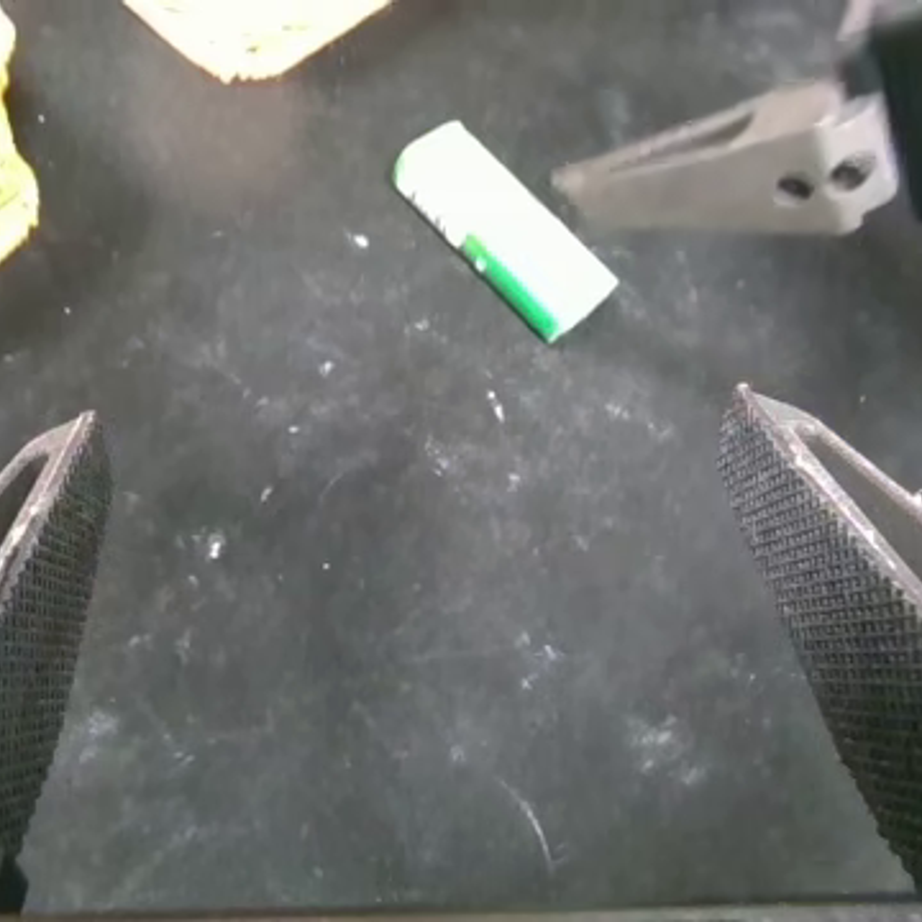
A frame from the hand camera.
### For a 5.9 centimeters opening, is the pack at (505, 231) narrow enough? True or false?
True.

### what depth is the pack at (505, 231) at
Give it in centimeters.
27.6 centimeters.

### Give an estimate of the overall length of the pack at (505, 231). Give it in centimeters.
8.5 centimeters.

